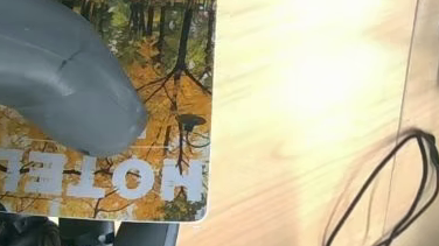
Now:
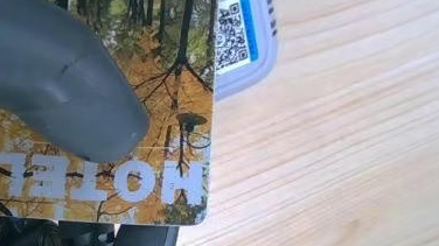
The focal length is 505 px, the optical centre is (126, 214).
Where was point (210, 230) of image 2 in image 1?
hidden
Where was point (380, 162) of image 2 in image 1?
[213, 137]
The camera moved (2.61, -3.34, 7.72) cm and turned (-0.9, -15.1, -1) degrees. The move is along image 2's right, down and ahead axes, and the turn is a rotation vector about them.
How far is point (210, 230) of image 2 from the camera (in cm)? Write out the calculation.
In image 1: hidden, so can't triangulate
Depth by eye ≈ 24.2 cm
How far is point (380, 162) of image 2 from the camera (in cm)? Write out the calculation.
In image 1: (213, 137)
Lens distortion: small
With the camera's turn undone = (213, 137) rotated by (0.9, 15.1, 1) degrees = (362, 125)
Parallax in y = 125 − 162 = -37 px
Pixels from centre = 125 − 214 = -89 px
Depth = (focal length × move down − pixels from centre × move ahead) ÷ parallax = (505 × (-3.34) − (-89) × 7.72) ÷ (-37) = (-1686.7 − (-687.08)) ÷ (-37) = -999.62 ÷ (-37) = 27.0 cm
